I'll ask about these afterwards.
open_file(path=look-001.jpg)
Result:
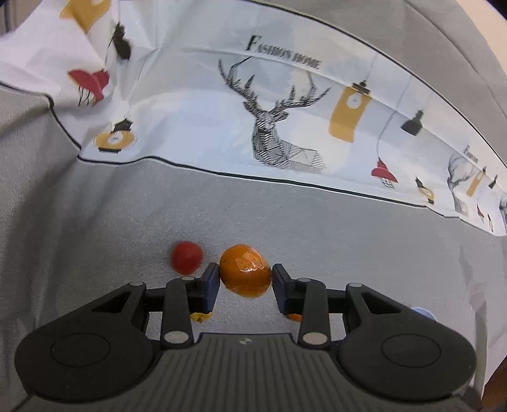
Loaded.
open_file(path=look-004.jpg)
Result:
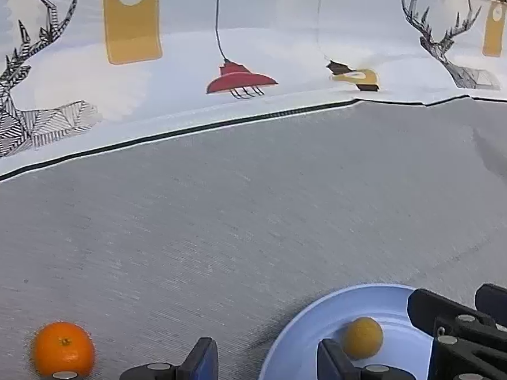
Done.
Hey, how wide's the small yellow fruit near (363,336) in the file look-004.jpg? 28 mm.
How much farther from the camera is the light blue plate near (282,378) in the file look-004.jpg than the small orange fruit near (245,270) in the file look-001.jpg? 117 mm.
